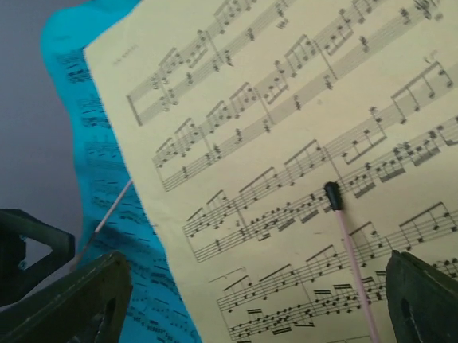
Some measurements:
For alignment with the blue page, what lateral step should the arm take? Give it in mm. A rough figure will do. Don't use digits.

Seventy-five millimetres to the left.

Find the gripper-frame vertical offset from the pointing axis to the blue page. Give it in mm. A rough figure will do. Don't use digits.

One hundred thirty-nine millimetres down.

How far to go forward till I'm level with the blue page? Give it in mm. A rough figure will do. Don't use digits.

Eighty-six millimetres.

